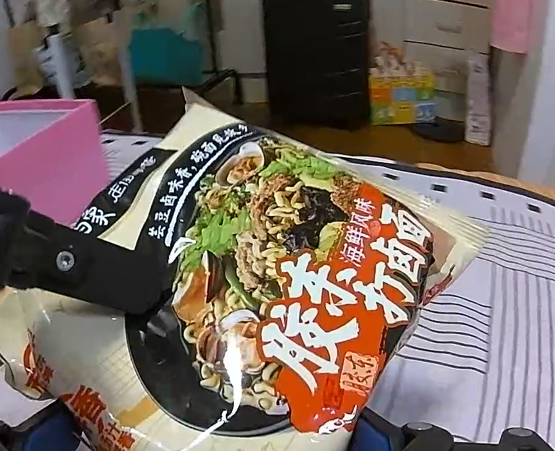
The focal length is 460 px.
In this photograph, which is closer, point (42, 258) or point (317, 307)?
point (42, 258)

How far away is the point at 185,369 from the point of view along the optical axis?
11.0 centimetres

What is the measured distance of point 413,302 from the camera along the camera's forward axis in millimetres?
123

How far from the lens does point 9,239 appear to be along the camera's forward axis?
86mm

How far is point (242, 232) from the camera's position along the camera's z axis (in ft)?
0.435

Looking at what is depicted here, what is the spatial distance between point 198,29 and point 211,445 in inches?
67.11

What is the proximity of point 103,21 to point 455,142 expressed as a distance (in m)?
1.337

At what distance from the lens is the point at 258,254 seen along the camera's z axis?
0.127 m

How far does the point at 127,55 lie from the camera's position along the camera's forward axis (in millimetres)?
1364

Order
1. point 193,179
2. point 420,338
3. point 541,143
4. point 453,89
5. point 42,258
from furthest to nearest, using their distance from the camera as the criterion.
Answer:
1. point 453,89
2. point 541,143
3. point 420,338
4. point 193,179
5. point 42,258

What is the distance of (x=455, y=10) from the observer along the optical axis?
151.6 cm

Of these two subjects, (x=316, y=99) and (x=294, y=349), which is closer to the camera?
(x=294, y=349)

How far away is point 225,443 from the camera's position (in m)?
0.102

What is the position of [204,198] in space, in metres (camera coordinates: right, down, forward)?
(-0.022, -0.008, 0.141)

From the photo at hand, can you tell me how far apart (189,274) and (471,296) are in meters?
0.284

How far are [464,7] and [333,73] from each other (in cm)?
59.8

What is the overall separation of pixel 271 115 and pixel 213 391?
171.1 centimetres

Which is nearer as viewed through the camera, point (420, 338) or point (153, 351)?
point (153, 351)

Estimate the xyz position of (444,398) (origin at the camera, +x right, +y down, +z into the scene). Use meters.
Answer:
(0.109, 0.104, 0.264)

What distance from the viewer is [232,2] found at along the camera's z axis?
1.629 metres

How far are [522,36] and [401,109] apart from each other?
24.34 inches

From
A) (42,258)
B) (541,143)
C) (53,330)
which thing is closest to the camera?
(42,258)

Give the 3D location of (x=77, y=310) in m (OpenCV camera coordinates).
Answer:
(-0.055, 0.023, 0.118)
